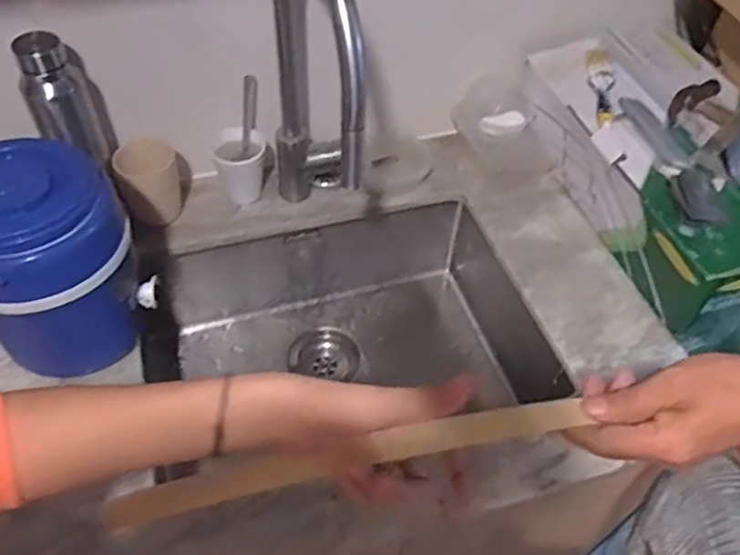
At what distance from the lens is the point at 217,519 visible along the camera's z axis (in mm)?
641

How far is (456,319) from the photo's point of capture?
107.5 cm

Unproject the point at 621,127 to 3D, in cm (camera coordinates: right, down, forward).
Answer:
(33.5, -20.0, 84.0)

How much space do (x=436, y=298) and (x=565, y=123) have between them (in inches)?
14.36

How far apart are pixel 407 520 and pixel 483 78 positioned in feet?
2.189

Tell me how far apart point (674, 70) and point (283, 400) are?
2.672 ft

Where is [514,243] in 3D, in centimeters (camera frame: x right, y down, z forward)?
(20.6, -4.8, 90.4)

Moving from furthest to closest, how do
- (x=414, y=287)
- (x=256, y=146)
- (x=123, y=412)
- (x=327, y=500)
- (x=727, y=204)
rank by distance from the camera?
1. (x=414, y=287)
2. (x=256, y=146)
3. (x=727, y=204)
4. (x=327, y=500)
5. (x=123, y=412)

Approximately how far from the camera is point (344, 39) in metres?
0.554

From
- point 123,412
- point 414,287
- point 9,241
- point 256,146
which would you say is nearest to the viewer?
point 123,412

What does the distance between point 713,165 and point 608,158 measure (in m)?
0.129

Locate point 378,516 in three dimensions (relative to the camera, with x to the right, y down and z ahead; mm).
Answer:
(9, 244, 648)

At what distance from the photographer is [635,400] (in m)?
0.416

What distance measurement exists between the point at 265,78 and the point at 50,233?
404 mm

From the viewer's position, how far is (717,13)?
90.1 centimetres

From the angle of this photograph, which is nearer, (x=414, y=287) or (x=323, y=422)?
(x=323, y=422)

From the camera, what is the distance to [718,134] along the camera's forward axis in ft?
2.682

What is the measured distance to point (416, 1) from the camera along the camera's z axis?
0.870 meters

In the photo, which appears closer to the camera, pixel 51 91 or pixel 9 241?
pixel 9 241

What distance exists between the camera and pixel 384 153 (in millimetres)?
947

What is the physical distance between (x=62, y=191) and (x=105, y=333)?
183 millimetres

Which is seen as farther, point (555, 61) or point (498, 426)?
point (555, 61)

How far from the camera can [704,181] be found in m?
0.770
